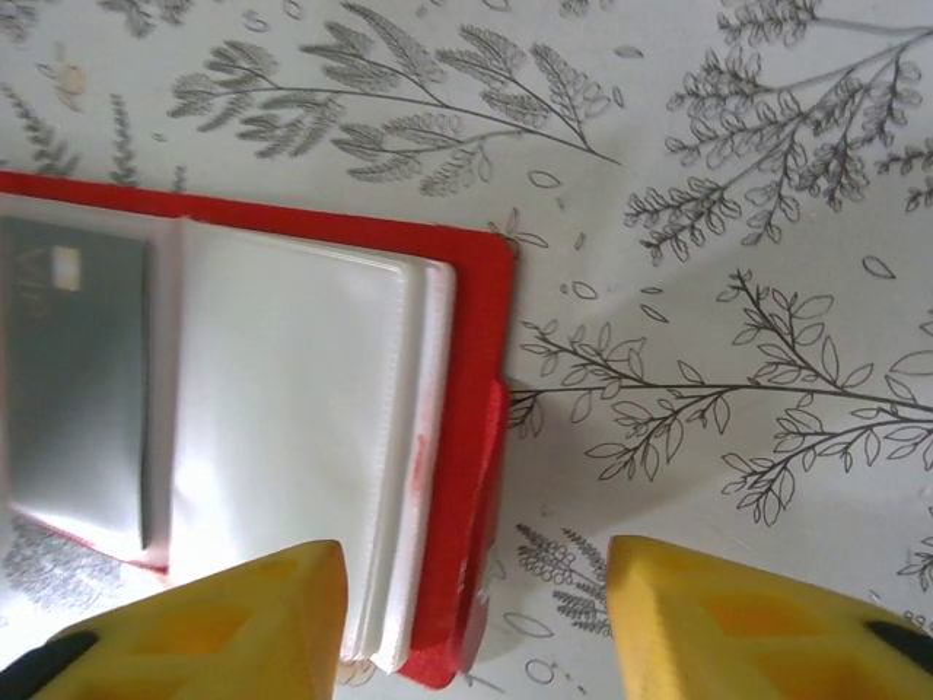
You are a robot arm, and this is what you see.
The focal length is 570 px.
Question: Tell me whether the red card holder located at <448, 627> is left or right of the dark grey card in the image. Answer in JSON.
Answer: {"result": "right"}

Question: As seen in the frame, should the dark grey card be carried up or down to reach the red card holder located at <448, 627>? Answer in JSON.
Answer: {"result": "down"}

